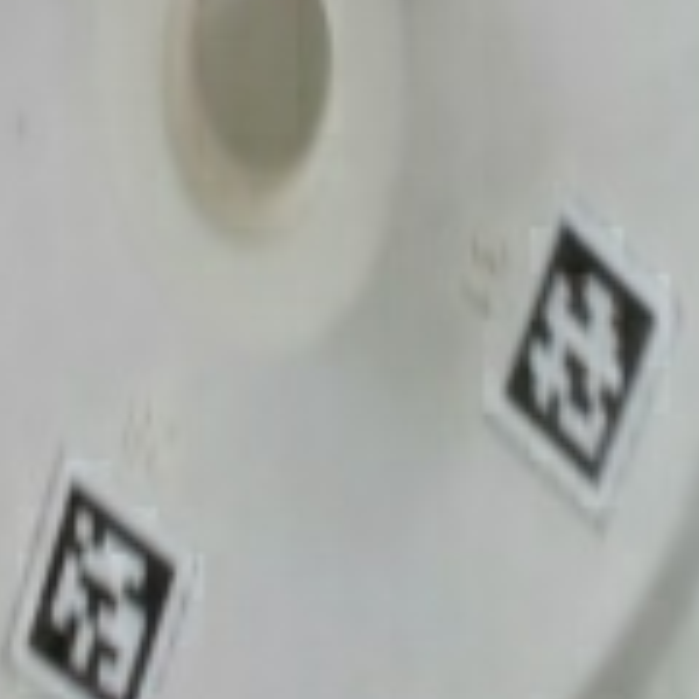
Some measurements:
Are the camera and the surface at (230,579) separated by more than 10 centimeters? yes
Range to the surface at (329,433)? 16.7 centimeters
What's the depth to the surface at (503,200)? 16.2 centimeters
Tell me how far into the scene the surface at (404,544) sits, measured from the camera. 17.1 centimeters
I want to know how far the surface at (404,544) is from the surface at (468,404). 1.9 centimeters
